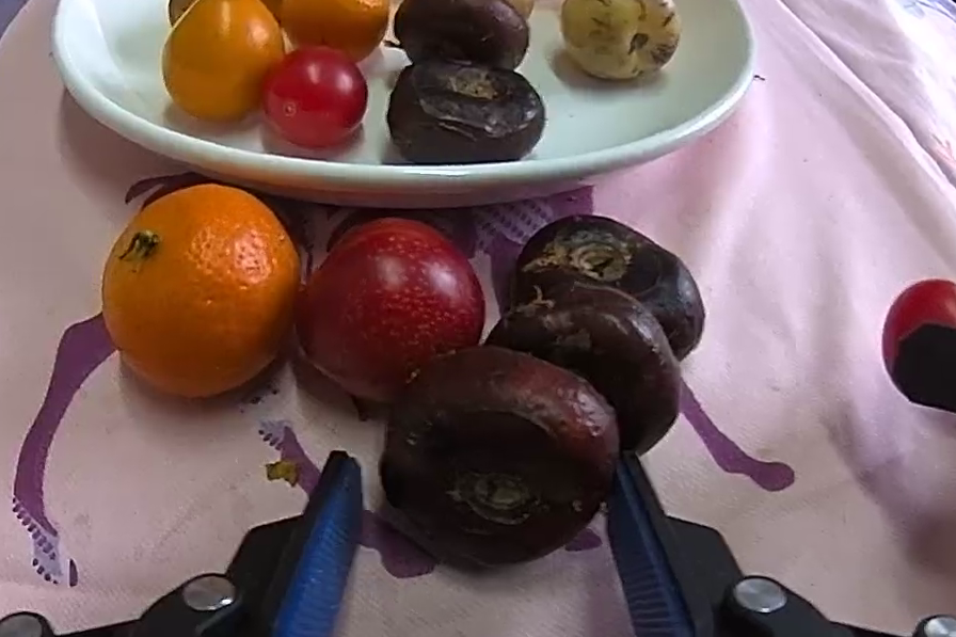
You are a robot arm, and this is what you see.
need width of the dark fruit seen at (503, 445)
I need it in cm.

Approximately 4 cm.

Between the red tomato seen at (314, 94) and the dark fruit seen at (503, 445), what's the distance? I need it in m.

The distance is about 0.11 m.

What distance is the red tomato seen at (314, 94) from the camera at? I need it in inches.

Roughly 6 in from the viewpoint.

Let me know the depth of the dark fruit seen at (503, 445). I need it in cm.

Close to 10 cm.

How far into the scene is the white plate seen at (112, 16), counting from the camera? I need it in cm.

Somewhere near 20 cm.

